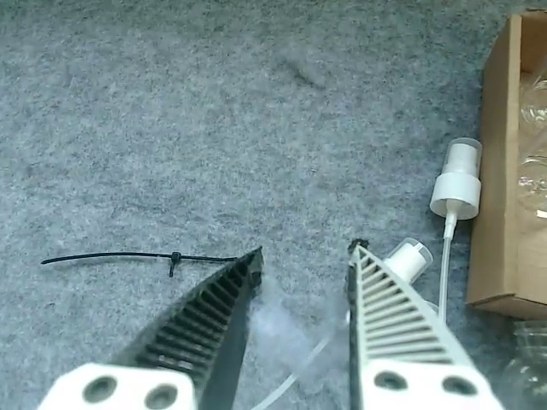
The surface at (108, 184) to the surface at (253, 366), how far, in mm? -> Around 137 millimetres, point to point.
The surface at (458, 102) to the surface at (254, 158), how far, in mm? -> Around 128 millimetres, point to point.
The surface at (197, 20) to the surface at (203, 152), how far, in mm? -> Around 106 millimetres, point to point.
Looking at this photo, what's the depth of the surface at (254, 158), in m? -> Somewhere near 0.234 metres.
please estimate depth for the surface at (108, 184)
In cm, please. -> That's 23.6 centimetres.
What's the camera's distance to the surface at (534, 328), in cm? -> Around 16.7 centimetres.
